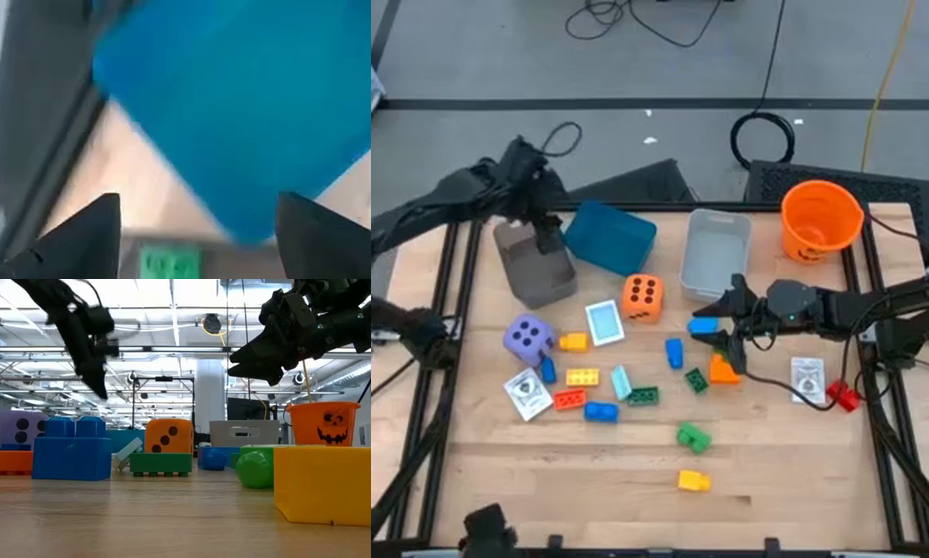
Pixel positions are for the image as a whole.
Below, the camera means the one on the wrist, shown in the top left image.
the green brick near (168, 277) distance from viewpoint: 23.0cm
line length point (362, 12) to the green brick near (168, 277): 18.6cm
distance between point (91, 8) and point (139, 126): 13.1cm
